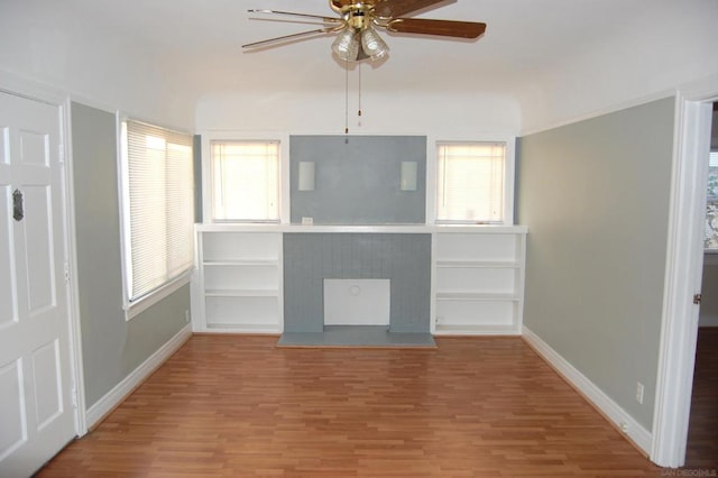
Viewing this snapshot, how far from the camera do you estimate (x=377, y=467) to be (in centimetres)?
259

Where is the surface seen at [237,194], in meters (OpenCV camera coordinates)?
(-1.37, -0.50, 5.02)

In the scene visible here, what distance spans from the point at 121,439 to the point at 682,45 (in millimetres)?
4104

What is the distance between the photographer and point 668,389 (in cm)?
260

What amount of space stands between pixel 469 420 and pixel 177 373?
2.50m

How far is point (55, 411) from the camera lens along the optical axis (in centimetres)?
268

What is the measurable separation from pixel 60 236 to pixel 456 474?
271 centimetres

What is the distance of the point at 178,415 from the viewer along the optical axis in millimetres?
3189

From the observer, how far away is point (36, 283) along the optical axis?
250 centimetres

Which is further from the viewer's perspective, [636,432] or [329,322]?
[329,322]

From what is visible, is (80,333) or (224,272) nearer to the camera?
(80,333)

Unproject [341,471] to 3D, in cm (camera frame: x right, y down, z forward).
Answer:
(-10, 133, 255)

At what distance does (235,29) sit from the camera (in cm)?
292

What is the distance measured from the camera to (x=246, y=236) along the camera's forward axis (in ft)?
16.6

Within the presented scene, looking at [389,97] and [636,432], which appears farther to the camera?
[389,97]

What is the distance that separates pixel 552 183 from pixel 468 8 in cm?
212

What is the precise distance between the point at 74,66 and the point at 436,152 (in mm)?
3434

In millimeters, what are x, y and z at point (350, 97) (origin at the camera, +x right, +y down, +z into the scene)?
(-89, -1506, 4734)

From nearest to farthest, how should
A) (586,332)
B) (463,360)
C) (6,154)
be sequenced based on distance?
(6,154), (586,332), (463,360)

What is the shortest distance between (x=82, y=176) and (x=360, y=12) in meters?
2.10

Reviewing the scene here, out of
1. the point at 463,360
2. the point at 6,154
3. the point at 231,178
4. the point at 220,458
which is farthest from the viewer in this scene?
the point at 231,178

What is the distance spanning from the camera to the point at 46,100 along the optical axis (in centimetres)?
251

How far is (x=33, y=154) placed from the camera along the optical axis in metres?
2.45
